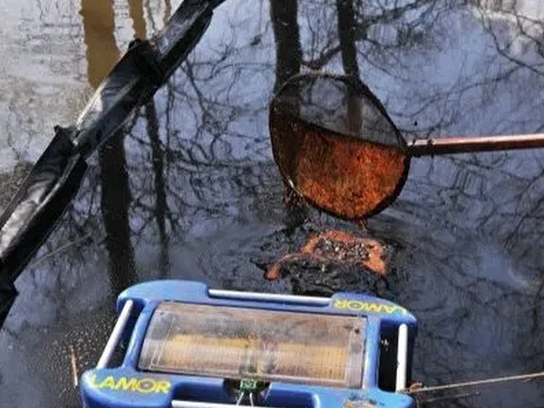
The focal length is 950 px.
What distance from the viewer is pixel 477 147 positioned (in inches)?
176

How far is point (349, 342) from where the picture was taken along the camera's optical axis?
3.83 meters

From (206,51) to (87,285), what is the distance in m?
3.16

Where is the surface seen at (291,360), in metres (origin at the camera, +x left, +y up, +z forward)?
(-0.08, -0.61, 3.75)

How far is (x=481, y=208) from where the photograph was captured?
5.54 metres

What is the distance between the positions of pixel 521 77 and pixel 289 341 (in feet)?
13.2

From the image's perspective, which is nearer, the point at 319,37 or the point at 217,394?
the point at 217,394

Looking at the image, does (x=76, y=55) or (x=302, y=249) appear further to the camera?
(x=76, y=55)

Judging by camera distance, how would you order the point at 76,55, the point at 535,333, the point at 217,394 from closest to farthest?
the point at 217,394
the point at 535,333
the point at 76,55

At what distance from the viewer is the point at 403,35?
7.85 meters

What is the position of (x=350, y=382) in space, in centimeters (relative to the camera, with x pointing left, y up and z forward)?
(-30, -67, 362)

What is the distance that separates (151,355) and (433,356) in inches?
55.0

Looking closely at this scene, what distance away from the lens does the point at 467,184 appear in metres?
5.77

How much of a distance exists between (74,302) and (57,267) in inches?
13.9

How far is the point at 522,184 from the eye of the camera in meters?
5.77

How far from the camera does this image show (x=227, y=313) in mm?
4005

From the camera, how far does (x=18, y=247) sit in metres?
5.04

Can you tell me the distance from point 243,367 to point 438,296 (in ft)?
4.77

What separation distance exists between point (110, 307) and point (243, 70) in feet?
9.86

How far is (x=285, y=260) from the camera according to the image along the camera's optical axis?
199 inches

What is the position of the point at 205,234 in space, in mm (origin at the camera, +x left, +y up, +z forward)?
(373, -169, 5347)

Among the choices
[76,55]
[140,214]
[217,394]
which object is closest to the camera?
[217,394]

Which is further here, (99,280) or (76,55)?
(76,55)
